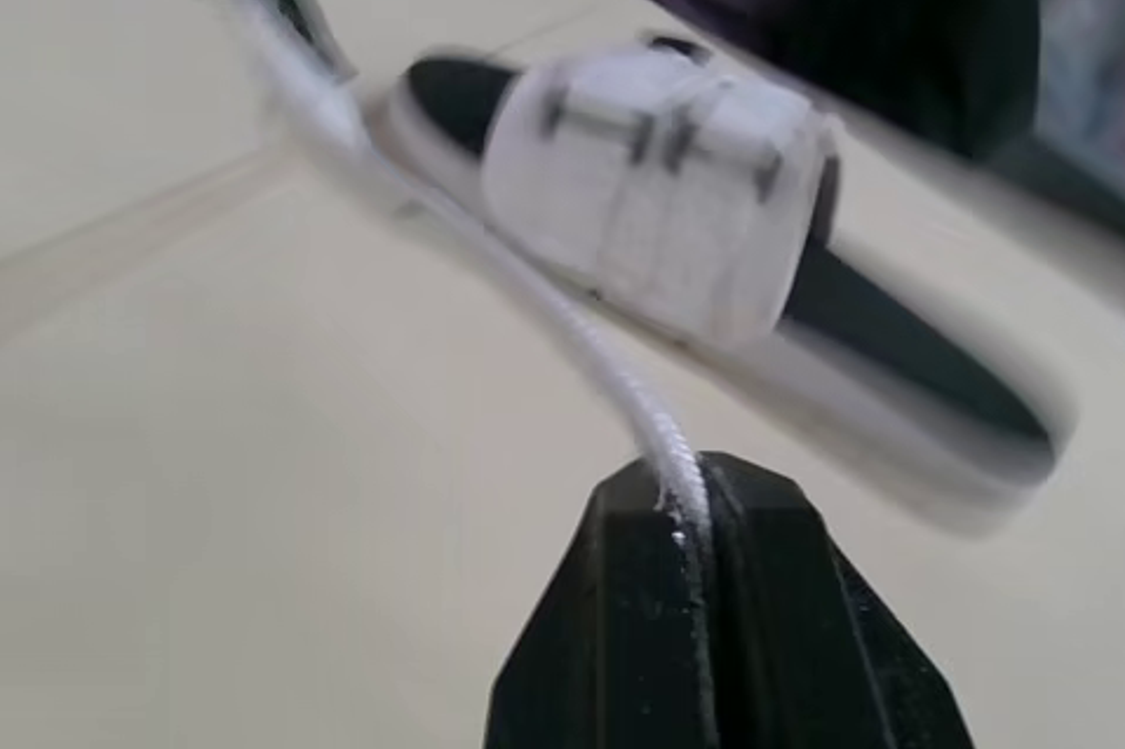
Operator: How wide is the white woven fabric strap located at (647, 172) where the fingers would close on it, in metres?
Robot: My estimate is 0.104 metres.
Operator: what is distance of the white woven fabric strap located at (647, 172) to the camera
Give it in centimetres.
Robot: 28.7 centimetres, roughly.
